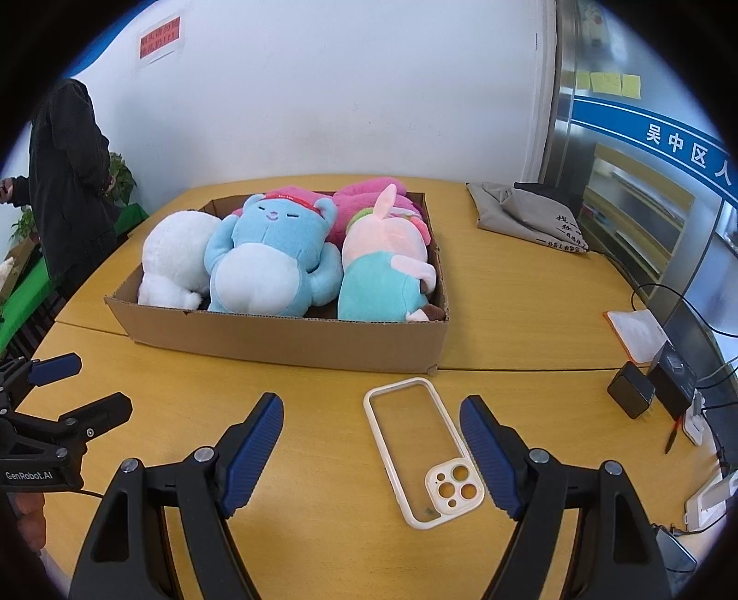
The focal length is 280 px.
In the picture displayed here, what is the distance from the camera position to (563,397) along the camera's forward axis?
275mm

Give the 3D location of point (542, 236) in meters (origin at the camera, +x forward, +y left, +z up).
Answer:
(0.558, -0.403, 0.193)

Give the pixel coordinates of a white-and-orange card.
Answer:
(636, 333)

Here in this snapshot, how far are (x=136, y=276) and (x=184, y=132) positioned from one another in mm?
840

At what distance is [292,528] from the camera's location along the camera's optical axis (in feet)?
0.598

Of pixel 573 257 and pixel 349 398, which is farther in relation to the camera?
pixel 573 257

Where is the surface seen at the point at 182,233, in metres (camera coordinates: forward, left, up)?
(0.299, 0.243, 0.111)

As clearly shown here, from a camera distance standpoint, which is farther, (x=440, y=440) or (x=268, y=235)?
(x=268, y=235)

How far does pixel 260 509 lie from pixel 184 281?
0.285 m

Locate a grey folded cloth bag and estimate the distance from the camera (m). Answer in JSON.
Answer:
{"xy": [531, 217], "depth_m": 0.573}

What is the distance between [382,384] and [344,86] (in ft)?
2.922

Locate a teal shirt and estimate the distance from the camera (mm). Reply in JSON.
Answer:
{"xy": [383, 273], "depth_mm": 269}

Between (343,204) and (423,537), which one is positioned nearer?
(423,537)

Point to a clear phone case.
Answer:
(422, 450)

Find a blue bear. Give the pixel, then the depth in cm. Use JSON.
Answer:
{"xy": [268, 259], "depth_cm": 28.4}

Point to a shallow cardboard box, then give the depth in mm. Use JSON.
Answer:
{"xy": [286, 335], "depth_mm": 265}

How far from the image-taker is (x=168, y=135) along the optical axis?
72.9 centimetres

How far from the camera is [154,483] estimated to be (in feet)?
0.177

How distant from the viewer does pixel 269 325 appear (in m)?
0.256

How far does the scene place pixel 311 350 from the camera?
282 mm

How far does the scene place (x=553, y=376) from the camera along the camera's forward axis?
0.299 meters

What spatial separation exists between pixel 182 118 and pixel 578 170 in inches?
56.31

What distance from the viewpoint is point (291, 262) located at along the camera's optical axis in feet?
0.988
